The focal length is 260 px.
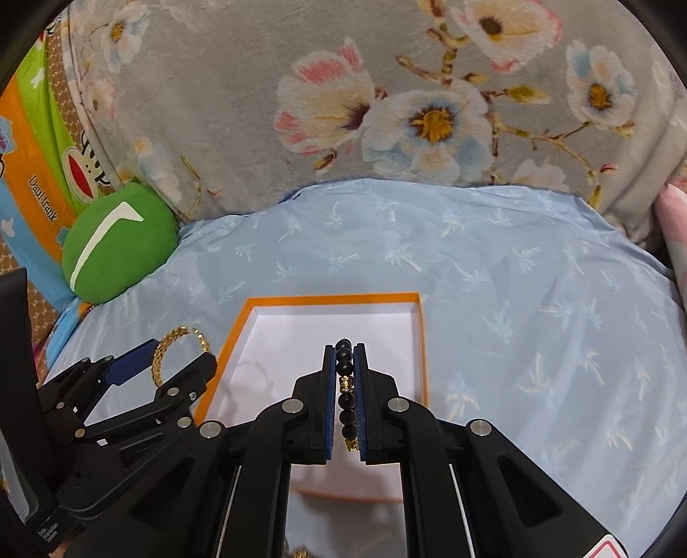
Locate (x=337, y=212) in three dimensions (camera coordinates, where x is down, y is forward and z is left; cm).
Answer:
(-12.4, 41.9, 1.3)

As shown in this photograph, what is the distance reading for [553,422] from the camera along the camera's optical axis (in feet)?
0.54

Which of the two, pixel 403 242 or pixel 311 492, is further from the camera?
pixel 403 242

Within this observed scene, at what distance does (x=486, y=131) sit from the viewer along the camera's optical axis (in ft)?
1.05

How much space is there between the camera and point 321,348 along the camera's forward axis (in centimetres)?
28.4

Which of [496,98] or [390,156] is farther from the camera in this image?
[390,156]

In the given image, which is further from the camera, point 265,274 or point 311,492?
point 265,274

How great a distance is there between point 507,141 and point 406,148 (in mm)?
173

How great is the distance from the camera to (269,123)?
37.8cm

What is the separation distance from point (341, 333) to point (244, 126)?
388 mm

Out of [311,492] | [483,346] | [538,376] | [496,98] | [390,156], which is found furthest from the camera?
[390,156]

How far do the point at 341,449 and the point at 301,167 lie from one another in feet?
1.47

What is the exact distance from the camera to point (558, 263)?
0.894ft

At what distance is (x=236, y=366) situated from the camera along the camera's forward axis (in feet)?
0.90

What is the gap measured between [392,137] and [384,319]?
0.29 metres

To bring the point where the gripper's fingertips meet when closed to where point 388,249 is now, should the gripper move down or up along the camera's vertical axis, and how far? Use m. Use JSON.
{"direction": "up", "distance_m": 0.092}

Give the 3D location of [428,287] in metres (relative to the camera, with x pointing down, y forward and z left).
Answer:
(-0.002, 0.317, -0.103)

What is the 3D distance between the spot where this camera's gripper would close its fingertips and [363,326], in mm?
169

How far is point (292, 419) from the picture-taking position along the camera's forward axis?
7.0cm

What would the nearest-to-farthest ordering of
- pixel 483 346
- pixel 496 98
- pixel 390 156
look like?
1. pixel 483 346
2. pixel 496 98
3. pixel 390 156

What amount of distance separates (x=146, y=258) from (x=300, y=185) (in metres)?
0.39

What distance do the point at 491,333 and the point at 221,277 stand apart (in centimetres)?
39.8

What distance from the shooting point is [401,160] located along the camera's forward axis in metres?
0.40

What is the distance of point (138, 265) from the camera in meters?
0.47

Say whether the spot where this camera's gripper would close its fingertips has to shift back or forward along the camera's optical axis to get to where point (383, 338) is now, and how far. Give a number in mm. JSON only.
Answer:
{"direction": "forward", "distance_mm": 151}

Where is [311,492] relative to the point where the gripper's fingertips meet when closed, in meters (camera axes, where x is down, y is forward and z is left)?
(0.131, 0.041, 0.029)

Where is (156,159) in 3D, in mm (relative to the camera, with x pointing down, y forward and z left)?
(-287, 427, 418)
